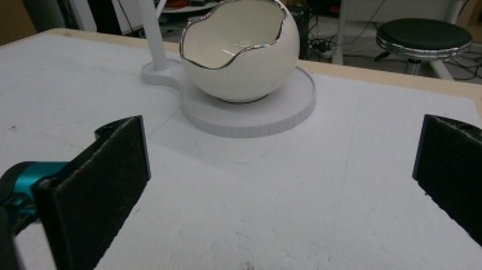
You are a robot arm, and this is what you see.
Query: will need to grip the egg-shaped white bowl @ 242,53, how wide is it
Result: 4.7 inches.
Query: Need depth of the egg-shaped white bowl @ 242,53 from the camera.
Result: 10.1 inches.
